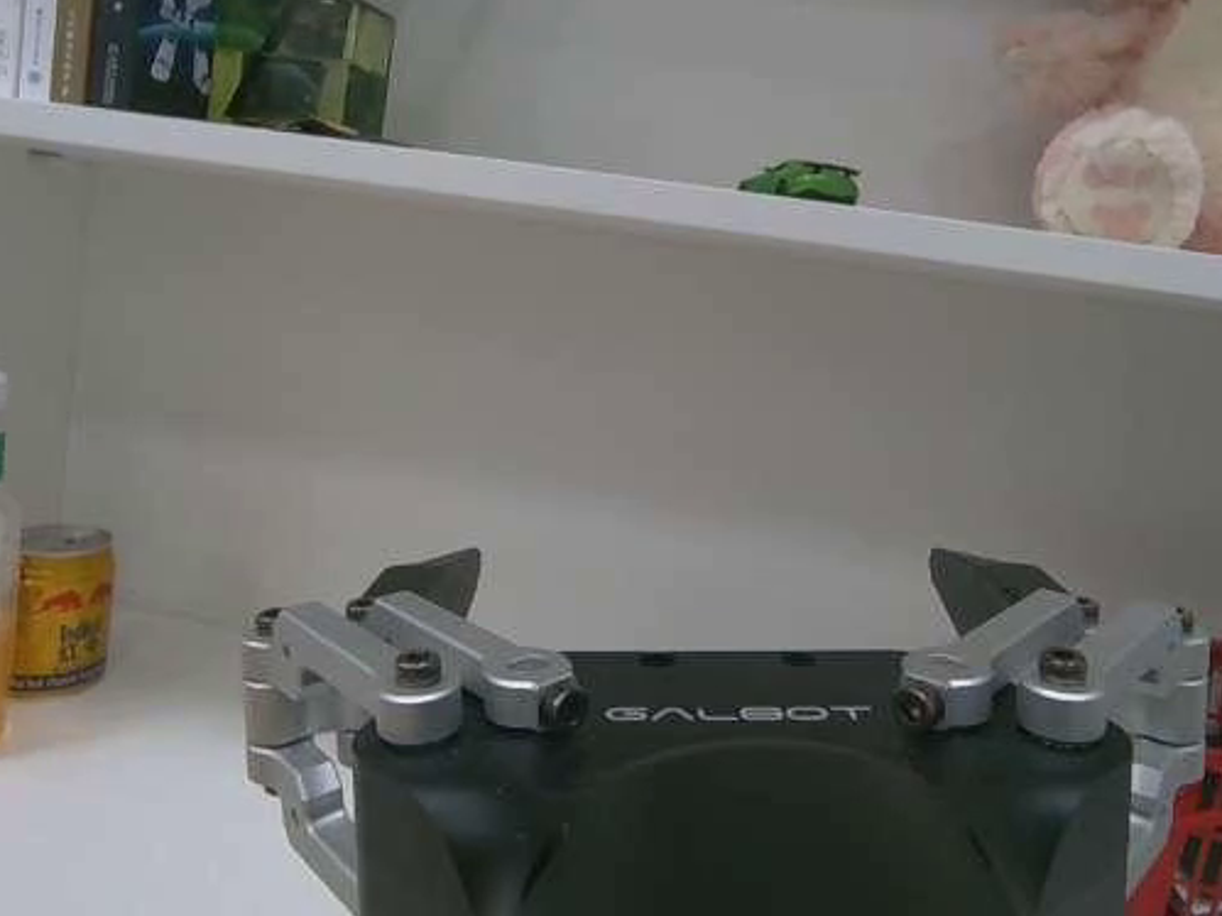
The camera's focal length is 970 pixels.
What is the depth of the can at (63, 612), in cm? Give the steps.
True size ~ 9.7 cm
Opposite edges: (59, 689), (69, 525)
Apparent size = sqrt((69 - 59)**2 + (689 - 525)**2) = 164 px
Depth = focal length * true size / apparent size = 970 * 9.7 / 164 = 57.4 cm
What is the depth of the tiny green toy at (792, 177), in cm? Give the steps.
True size ~ 5.3 cm
Opposite edges: (756, 173), (859, 186)
Apparent size = sqrt((859 - 756)**2 + (186 - 173)**2) = 104 px
Depth = focal length * true size / apparent size = 970 * 5.3 / 104 = 49.4 cm
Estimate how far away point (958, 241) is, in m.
0.40
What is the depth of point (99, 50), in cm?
49.3
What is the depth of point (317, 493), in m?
0.69
